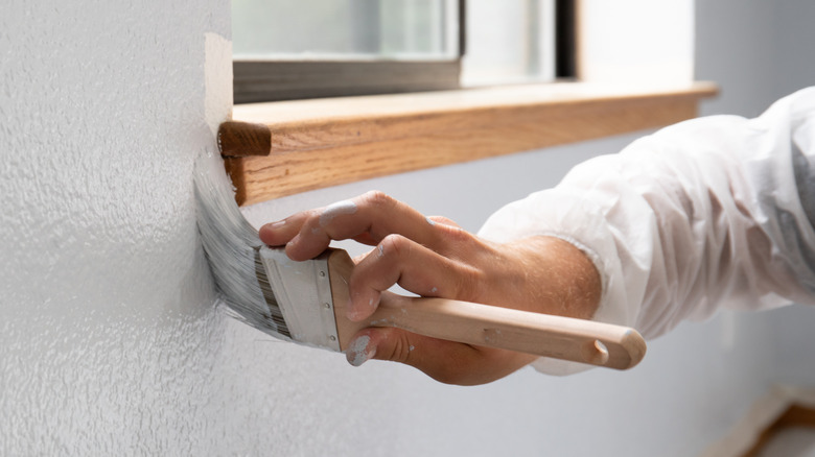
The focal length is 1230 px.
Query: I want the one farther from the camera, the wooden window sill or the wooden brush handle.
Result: the wooden window sill
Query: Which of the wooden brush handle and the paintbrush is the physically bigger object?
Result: the paintbrush
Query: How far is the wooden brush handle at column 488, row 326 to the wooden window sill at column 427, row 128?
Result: 31.0 cm
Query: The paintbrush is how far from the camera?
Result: 66.1 cm
